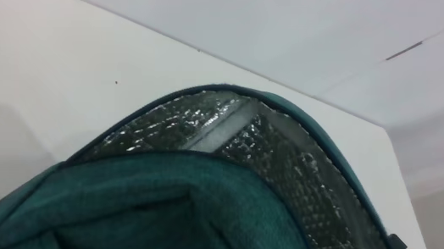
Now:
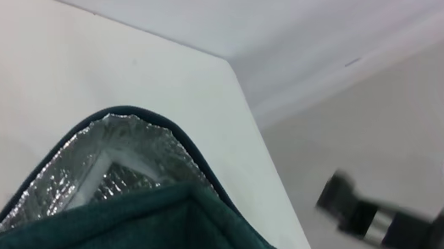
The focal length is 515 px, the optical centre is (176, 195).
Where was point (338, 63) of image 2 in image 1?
out of view
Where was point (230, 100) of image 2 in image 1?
[383, 166]
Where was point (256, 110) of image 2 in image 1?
[408, 180]
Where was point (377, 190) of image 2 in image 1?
out of view
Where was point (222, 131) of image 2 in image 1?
[372, 195]
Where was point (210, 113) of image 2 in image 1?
[362, 177]
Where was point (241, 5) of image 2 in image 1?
[408, 79]
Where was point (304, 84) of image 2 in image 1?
out of view
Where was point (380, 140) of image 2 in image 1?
out of view
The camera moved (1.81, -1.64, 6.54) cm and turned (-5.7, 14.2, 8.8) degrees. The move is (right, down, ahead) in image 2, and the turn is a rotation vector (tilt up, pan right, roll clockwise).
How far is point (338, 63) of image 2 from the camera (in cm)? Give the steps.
Match in image 1: out of view, so can't triangulate
Depth by eye ~ 111.5 cm
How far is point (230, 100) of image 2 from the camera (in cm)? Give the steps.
Match in image 1: (383, 166)
Lens distortion: small
With the camera's turn undone = (383, 166) rotated by (5.7, -14.2, -8.8) degrees = (237, 97)
Parallax in x = 237 - 230 = 7 px, too small to triangulate
Depth by eye ~ 84.7 cm
